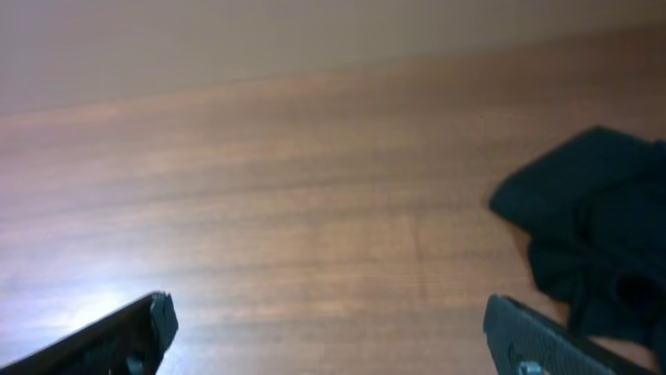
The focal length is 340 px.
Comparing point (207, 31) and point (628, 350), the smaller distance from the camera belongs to point (628, 350).
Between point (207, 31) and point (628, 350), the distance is 0.582 m.
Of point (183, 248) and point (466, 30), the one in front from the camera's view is point (183, 248).
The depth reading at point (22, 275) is 0.373 m.
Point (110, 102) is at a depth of 0.570 m.
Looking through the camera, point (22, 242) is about 0.403 m away.
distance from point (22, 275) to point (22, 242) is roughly 0.052 m
